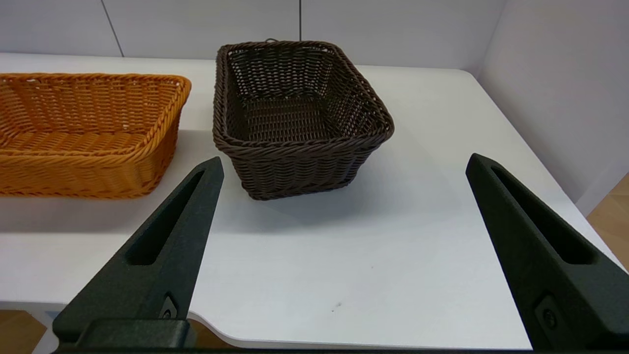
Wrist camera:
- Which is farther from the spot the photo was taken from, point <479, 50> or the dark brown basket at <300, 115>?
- Point <479, 50>.
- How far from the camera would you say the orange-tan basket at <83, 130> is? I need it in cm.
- Around 47.4 centimetres.
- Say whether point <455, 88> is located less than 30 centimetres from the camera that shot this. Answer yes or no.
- No.
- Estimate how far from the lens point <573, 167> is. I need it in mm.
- Around 439 millimetres.
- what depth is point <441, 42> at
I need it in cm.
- Around 68.0 centimetres.
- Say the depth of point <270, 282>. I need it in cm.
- Around 30.0 centimetres.
